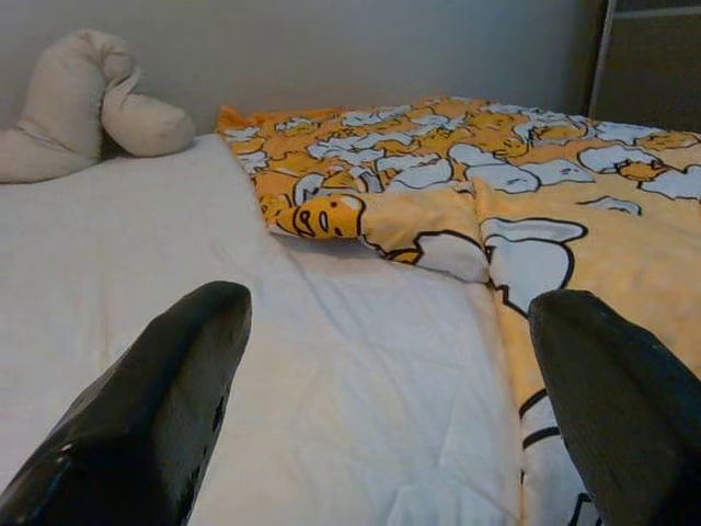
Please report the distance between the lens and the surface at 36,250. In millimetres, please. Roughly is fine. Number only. 697
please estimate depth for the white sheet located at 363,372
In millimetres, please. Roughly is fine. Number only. 382
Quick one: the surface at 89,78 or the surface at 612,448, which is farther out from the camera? surface at 89,78
